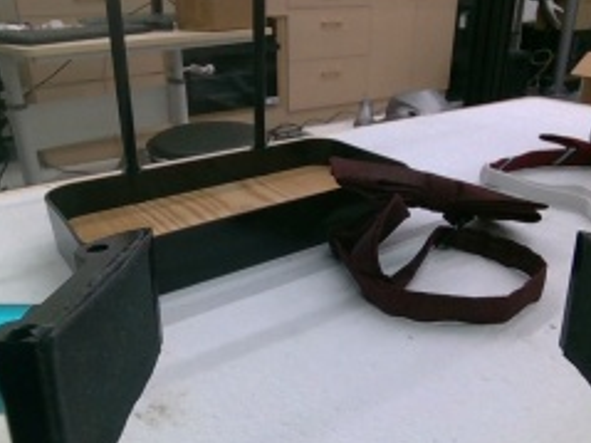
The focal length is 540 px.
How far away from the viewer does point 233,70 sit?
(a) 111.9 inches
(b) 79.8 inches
(a)
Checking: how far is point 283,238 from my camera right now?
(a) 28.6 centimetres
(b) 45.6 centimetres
(a)
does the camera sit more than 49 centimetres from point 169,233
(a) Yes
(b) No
(b)
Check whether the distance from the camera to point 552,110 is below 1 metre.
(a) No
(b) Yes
(b)
